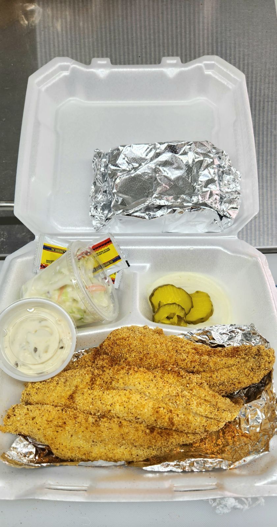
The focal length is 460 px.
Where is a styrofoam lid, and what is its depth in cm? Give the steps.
Position in the image: (124, 120)
Endpoints: (18, 157), (248, 100)
Apparent size = sqrt((248 - 18)**2 + (157 - 100)**2) = 237 px
Real size ~ 24.6 cm
Distance = focal length * real size / apparent size = 460 * 24.6 / 237 = 47.7 cm
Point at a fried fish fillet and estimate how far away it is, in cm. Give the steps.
Position in the image: (138, 398)
Endpoints: (29, 383), (237, 412)
Apparent size = sqrt((237 - 29)**2 + (412 - 383)**2) = 210 px
Real size ~ 15.1 cm
Distance = focal length * real size / apparent size = 460 * 15.1 / 210 = 33.1 cm
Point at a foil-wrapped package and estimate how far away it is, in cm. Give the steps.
Position in the image: (164, 187)
Endpoints: (92, 188), (239, 187)
Apparent size = sqrt((239 - 92)**2 + (188 - 187)**2) = 147 px
Real size ~ 13.7 cm
Distance = focal length * real size / apparent size = 460 * 13.7 / 147 = 42.9 cm
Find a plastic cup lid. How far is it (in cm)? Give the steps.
Position in the image: (92, 282)
Endpoints: (73, 242), (111, 320)
Apparent size = sqrt((111 - 73)**2 + (320 - 242)**2) = 87 px
Real size ~ 7.4 cm
Distance = focal length * real size / apparent size = 460 * 7.4 / 87 = 39.1 cm
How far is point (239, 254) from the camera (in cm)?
42.4
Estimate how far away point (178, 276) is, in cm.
44.5
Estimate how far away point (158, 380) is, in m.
0.334
